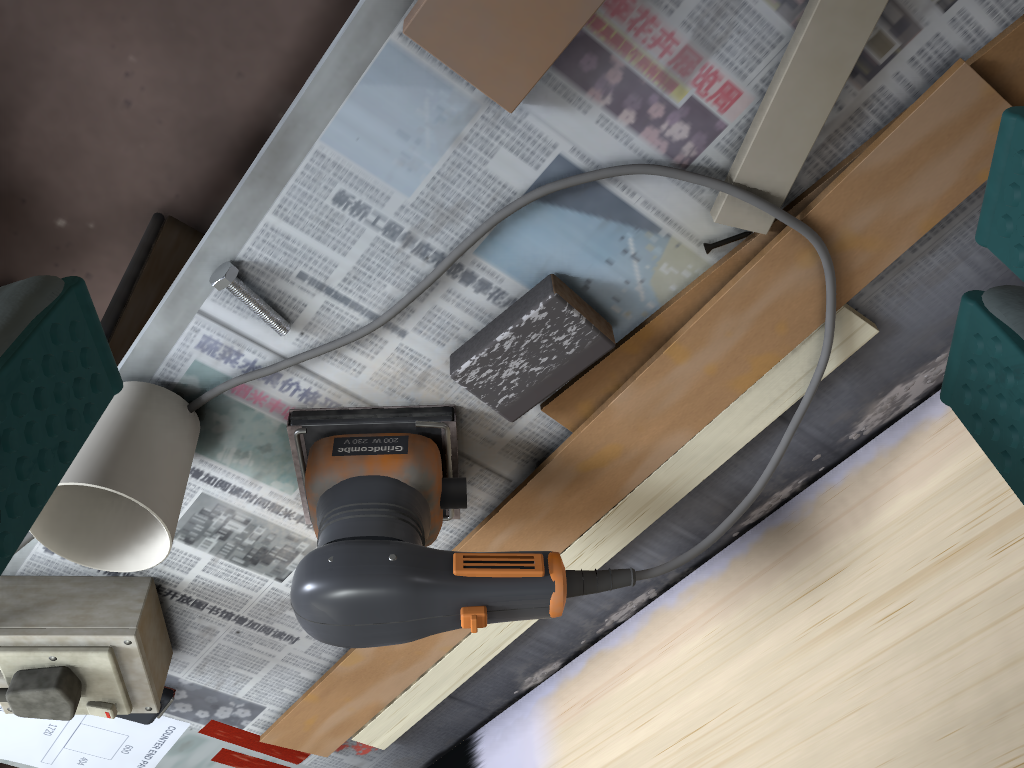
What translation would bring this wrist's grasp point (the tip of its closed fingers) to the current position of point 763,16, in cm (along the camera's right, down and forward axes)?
(12.8, -17.9, 35.3)

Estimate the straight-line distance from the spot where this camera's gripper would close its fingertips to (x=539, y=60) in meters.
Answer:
0.376

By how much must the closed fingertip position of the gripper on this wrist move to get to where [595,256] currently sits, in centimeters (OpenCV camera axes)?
(4.9, -6.6, 44.1)

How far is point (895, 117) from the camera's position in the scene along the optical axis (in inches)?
20.56

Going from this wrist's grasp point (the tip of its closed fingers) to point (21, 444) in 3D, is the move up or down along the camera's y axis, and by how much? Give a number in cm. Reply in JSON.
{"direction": "down", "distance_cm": 1.9}

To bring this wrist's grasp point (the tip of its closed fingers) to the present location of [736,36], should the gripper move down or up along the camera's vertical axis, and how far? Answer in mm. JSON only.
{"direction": "up", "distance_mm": 171}

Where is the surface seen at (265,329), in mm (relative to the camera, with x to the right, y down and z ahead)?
(-158, -35, 593)

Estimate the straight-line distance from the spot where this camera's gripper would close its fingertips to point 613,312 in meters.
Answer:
0.474

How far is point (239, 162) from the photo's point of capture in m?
1.374

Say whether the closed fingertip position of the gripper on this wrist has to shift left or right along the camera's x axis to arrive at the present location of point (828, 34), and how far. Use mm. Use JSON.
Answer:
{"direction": "right", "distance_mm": 161}

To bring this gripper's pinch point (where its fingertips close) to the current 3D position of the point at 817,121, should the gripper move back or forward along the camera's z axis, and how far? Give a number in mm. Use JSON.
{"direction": "forward", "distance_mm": 379}

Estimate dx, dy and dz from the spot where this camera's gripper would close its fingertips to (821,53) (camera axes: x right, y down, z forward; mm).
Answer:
(159, -161, 354)

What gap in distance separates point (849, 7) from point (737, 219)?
0.127 metres

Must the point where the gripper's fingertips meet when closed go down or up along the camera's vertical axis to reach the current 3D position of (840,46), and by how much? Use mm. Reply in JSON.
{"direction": "up", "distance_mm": 164}

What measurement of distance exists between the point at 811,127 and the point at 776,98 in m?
0.028

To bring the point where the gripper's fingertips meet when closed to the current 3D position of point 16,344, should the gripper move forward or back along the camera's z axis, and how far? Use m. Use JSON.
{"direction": "back", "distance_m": 0.018}

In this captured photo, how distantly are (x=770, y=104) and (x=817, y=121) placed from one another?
1.17 inches

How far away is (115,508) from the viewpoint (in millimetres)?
617

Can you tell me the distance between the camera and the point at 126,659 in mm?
714

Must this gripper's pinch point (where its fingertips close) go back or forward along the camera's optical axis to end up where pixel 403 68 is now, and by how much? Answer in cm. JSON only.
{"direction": "forward", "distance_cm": 36.0}
